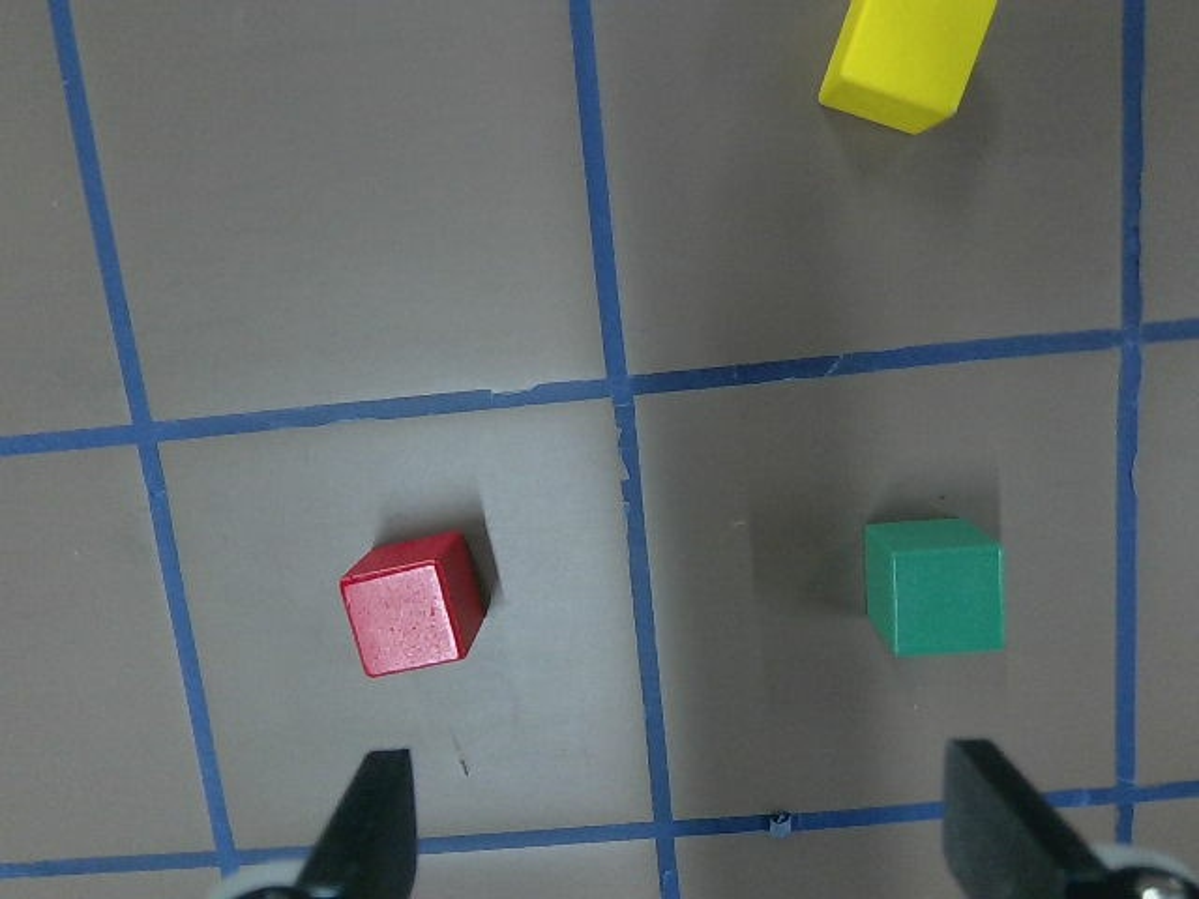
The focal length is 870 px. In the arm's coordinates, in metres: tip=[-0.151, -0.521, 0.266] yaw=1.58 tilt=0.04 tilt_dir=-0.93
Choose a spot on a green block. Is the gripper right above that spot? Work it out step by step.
Green block: at (933, 572)
Where the gripper would land: (652, 492)
Error right in the picture ~ 0.123 m
Error up in the picture ~ -0.028 m
Picture right, in the arm's axes = (cos(yaw), sin(yaw)) = (cos(1.58), sin(1.58)) = (-0.009, 1.000)
Picture up, in the arm's axes = (-sin(yaw), cos(yaw)) = (-1.000, -0.009)
Move = error right * picture right + error up * picture up = 0.123 * (-0.009, 1.000) + (-0.028) * (-1.000, -0.009) = (0.027, 0.123) m
Goal = tip + move = (-0.151, -0.521) + (0.027, 0.123) = (-0.124, -0.398) m
Distance to move = sqrt(0.027**2 + 0.123**2) = 0.126 m
Lined up (within 0.02 m)? 0.126 >= 0.02, so no
